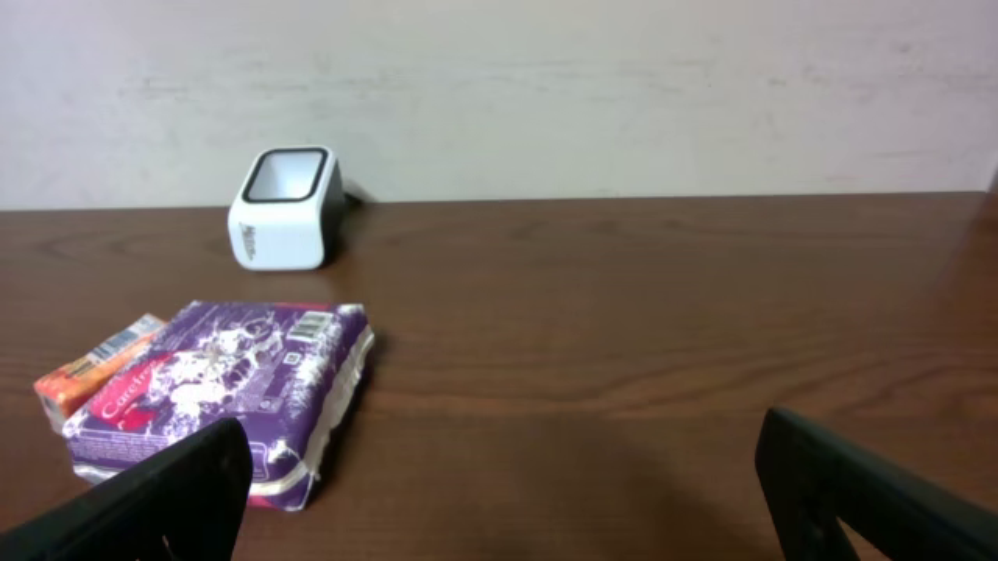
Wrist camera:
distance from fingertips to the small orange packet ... 31 cm
